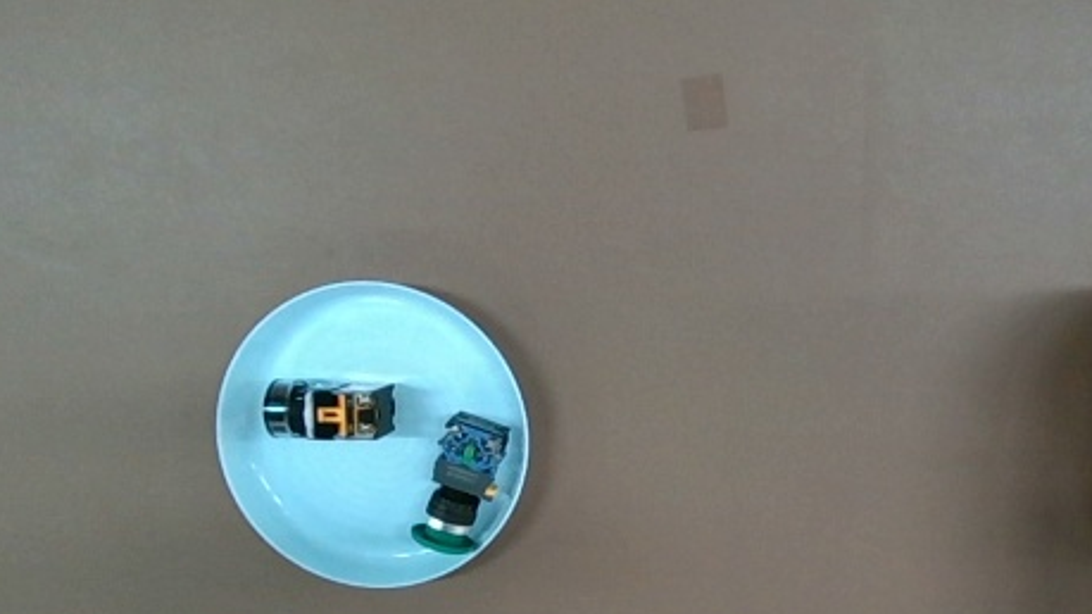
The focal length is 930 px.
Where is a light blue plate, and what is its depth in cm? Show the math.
Location: (336, 508)
Edges: (217, 434), (526, 434)
Size in pixels = 526 - 217 = 309 px
Real size ≈ 18.4 cm
Depth = focal length * real size / size in pixels = 930 * 18.4 / 309 = 55.4 cm
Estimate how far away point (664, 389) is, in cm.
55.5
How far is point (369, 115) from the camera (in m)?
0.534
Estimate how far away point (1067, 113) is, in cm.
52.8
